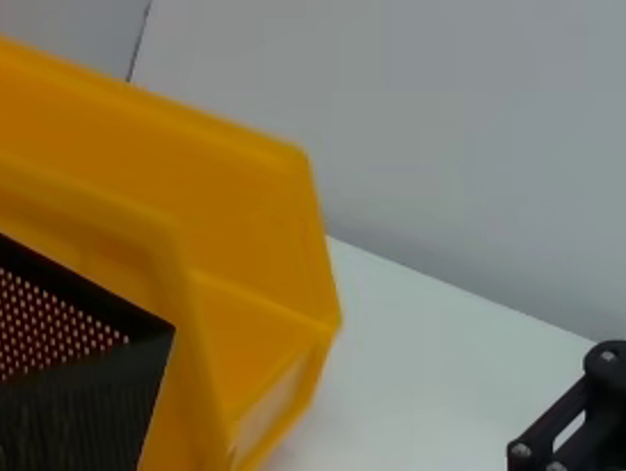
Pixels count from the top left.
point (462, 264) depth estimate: 86.7 cm
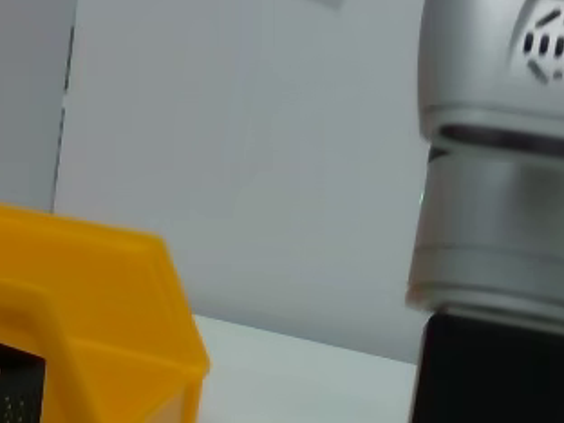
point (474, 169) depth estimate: 28.3 cm
